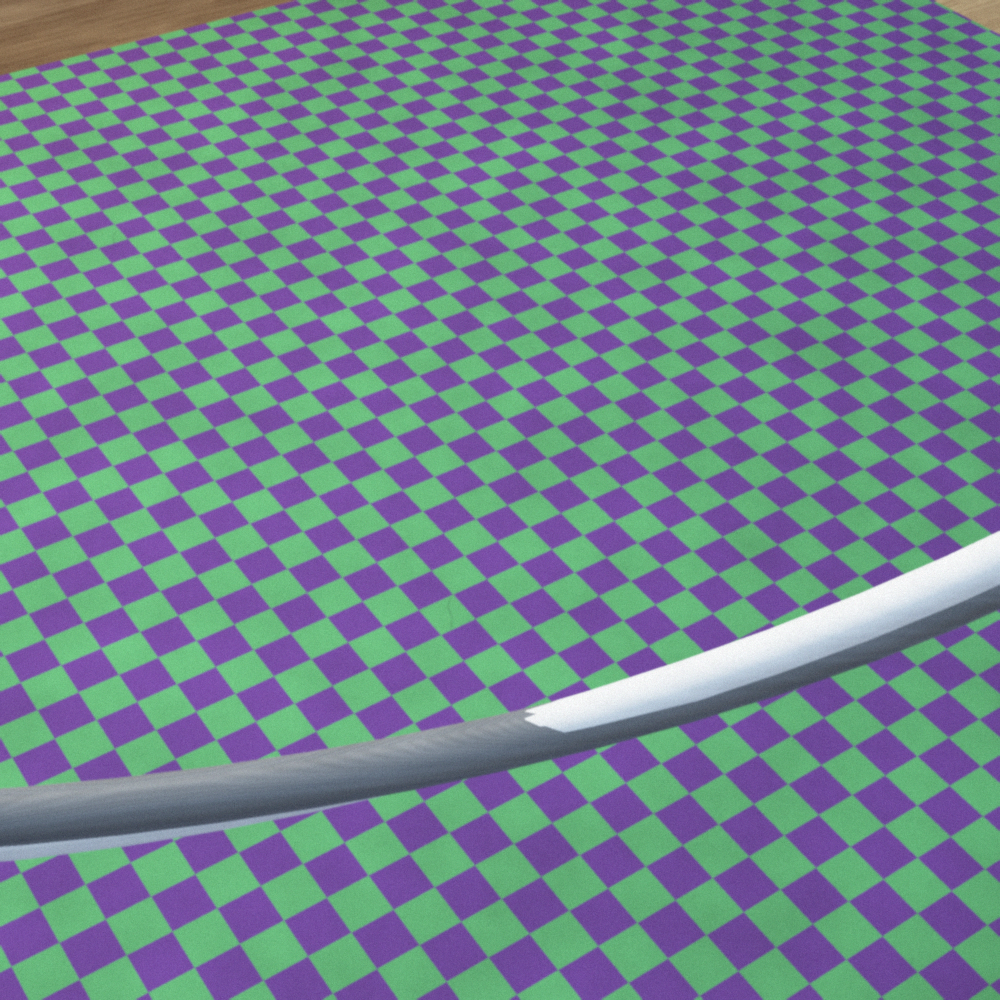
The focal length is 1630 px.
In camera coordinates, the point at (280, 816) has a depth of 36.2 centimetres.
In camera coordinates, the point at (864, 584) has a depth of 73.4 centimetres.
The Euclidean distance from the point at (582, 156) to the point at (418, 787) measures 71.0 centimetres.
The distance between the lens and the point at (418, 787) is 36.2 centimetres.
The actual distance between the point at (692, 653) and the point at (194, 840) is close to 22.3 centimetres.
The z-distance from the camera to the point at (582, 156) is 101.3 centimetres.
